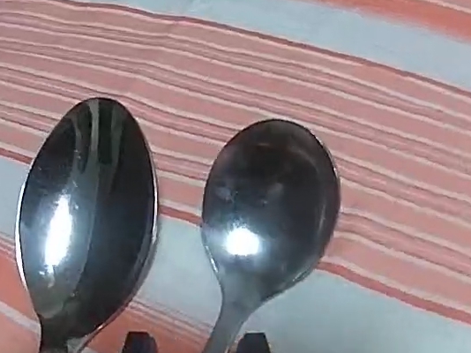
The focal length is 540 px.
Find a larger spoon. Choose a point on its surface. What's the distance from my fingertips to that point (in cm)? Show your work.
Where the fingertips would meet: at (197, 352), depth ≈ 12.9 cm
Larger spoon: at (87, 213), depth ≈ 13.4 cm
Forward = object depth - fingertip depth = 13.4 - 12.9 = 0.5 cm
Right of the fingertips ≈ -2.7 cm
Down from the fingertips ≈ -3.4 cm
Total distance = √(forward² + right² + down²) = √(0.5² + (-2.7)² + (-3.4)²) = 4.4 cm
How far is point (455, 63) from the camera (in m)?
0.171
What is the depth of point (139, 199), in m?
0.136
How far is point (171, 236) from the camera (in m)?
0.149
